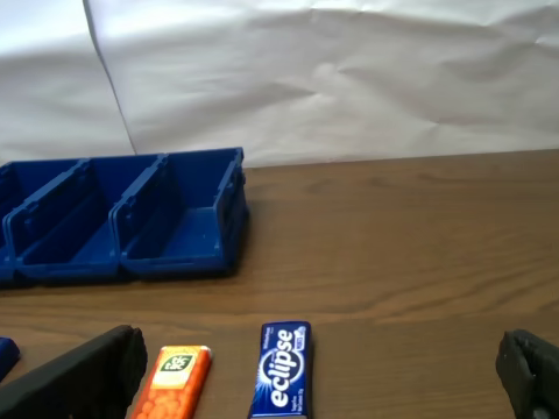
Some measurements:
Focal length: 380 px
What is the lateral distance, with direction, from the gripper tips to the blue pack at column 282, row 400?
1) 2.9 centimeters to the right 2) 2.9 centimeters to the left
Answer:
2
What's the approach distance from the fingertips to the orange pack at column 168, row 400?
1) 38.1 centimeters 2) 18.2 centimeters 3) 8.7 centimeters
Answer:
3
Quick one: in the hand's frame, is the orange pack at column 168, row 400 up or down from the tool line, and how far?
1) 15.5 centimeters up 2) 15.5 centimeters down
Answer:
2
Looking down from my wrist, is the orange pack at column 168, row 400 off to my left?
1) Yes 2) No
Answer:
1
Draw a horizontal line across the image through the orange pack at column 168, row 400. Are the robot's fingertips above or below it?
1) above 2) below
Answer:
1
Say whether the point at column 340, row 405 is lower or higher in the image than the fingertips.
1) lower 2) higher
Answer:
1
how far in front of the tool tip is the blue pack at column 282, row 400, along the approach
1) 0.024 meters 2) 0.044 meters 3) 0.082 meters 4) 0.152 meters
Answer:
3
